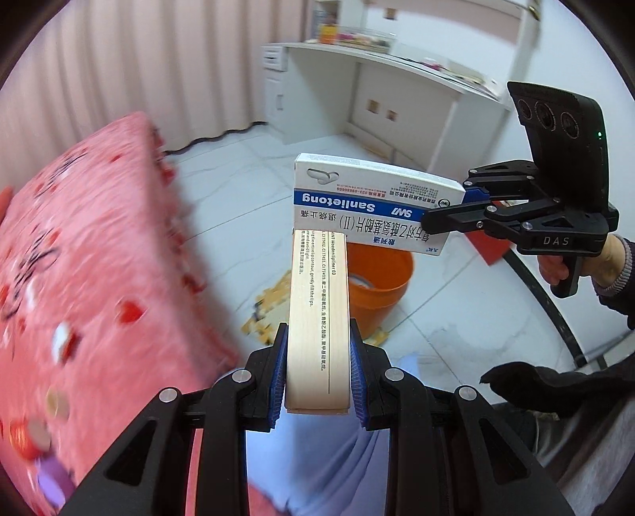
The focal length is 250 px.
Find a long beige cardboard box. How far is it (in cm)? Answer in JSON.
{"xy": [320, 318], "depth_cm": 9.7}
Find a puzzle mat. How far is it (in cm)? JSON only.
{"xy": [266, 314], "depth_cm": 74.0}
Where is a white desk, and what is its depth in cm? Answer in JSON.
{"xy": [377, 91], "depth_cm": 125.9}
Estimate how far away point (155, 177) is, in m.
0.623
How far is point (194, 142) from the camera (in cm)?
151.3
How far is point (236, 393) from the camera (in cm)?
6.6
